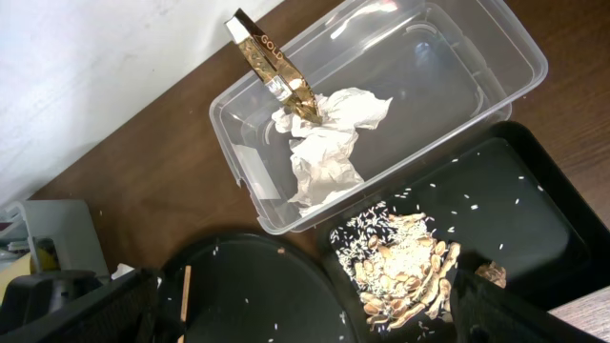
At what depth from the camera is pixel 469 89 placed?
0.382m

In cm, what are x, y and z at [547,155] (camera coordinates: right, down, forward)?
(26.4, -1.6, 33.0)

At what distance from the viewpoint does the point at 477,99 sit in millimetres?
378

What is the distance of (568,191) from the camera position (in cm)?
32.6

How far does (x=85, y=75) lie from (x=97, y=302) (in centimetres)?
48.6

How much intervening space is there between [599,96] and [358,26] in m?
0.283

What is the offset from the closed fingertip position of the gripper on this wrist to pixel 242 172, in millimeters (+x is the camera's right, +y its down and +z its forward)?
(-69, -33, 268)

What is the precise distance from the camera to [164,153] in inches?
20.86

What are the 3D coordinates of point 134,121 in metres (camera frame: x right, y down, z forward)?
(-0.305, -0.090, 0.560)

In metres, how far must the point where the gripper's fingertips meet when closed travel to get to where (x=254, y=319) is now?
0.392

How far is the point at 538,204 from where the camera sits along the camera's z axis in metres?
0.346

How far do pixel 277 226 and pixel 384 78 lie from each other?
242 millimetres

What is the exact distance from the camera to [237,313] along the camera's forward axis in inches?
17.65

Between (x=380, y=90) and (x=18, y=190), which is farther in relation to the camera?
(x=18, y=190)

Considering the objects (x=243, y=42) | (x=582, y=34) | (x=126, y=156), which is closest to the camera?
(x=243, y=42)

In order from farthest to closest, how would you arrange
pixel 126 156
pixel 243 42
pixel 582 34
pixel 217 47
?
1. pixel 126 156
2. pixel 217 47
3. pixel 582 34
4. pixel 243 42

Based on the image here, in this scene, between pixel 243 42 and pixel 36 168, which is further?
pixel 36 168

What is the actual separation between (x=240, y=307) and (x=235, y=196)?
6.35 inches

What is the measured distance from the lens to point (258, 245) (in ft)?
1.471

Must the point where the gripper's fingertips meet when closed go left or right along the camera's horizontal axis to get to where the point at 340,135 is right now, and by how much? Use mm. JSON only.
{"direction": "right", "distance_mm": 50}

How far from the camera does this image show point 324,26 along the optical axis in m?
0.363

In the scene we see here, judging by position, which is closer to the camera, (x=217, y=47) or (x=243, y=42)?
(x=243, y=42)

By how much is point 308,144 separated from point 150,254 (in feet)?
1.095

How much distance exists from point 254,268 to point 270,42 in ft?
0.996

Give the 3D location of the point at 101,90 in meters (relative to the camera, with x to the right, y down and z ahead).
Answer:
(-0.313, -0.125, 0.479)

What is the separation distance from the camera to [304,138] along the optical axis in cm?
41.5

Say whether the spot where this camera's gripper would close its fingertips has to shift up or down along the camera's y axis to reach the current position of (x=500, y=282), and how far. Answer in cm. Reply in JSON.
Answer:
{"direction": "down", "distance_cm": 8.5}
